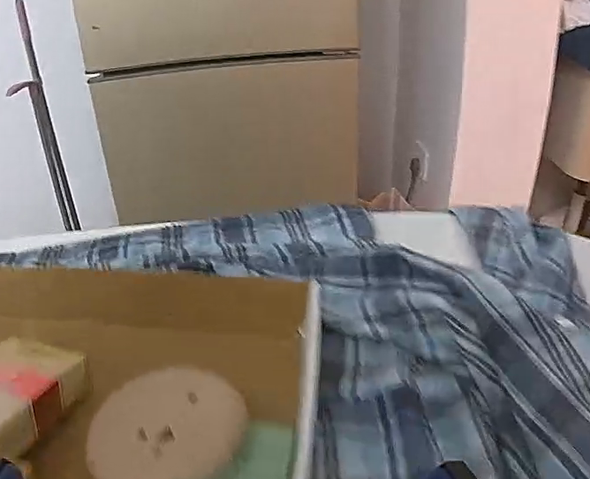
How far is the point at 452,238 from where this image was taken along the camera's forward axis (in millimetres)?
429

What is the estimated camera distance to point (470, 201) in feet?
4.337

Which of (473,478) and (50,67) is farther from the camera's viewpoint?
(50,67)

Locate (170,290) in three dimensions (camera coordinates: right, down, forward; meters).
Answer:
(-0.074, 0.030, 0.316)

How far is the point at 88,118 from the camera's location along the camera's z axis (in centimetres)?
151.1

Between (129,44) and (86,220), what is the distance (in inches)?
34.67

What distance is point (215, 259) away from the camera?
1.256 feet

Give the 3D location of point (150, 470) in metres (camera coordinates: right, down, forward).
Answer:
(-0.062, 0.101, 0.217)

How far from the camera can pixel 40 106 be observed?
1153 millimetres

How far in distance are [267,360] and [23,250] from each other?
9.70 inches

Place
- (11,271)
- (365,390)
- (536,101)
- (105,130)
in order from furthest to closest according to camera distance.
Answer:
(536,101) > (105,130) > (11,271) > (365,390)

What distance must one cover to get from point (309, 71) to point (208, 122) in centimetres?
22.0

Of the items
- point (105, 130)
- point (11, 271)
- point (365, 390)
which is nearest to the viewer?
point (365, 390)

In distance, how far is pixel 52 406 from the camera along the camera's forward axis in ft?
0.809

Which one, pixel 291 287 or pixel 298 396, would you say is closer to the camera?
pixel 298 396

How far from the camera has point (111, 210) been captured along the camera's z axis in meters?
1.679

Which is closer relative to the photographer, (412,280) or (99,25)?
(412,280)

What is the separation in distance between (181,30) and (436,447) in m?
0.896

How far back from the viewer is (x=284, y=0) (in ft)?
3.089

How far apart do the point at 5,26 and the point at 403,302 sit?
1.482 metres

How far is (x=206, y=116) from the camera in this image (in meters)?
1.040

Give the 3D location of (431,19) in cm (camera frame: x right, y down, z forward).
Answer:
(35.1, -55.5, 125.8)

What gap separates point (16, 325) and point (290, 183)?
0.854m
